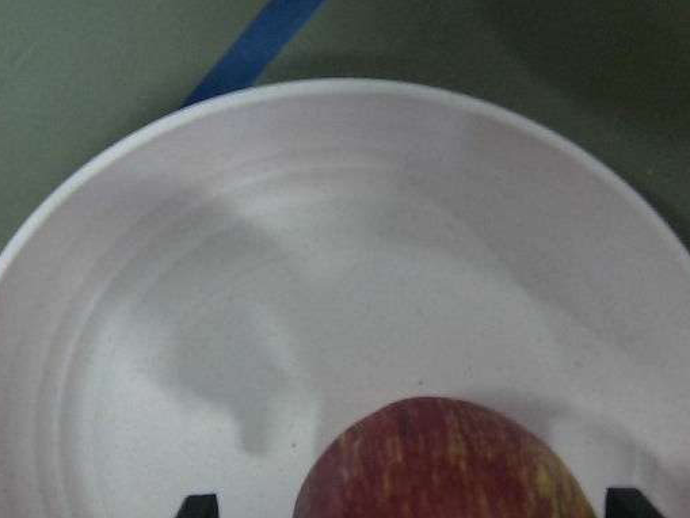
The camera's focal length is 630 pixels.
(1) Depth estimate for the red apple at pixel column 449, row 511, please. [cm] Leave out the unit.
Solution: 12.1
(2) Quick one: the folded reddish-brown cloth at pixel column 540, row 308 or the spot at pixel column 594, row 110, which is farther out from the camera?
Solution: not in the image
